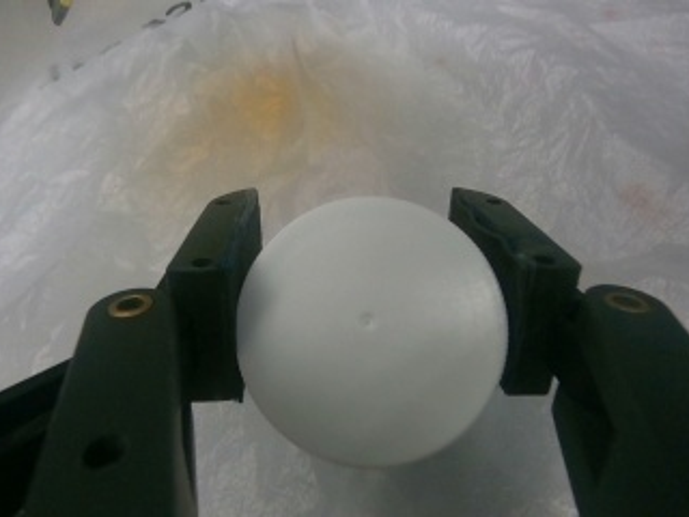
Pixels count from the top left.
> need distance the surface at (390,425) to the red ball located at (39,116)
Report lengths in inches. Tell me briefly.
This photo doesn't show any red ball.
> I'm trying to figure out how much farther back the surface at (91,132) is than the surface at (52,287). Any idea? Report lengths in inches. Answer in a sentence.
Subtracting the depth of the surface at (52,287) from that of the surface at (91,132) gives 1.6in.
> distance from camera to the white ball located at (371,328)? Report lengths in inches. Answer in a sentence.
The white ball located at (371,328) has a depth from the camera of 3.2in.
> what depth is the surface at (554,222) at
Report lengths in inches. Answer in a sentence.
As far as I can tell, the surface at (554,222) is 5.8in from the camera.
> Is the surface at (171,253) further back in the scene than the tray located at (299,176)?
The camera can't see the tray from here.
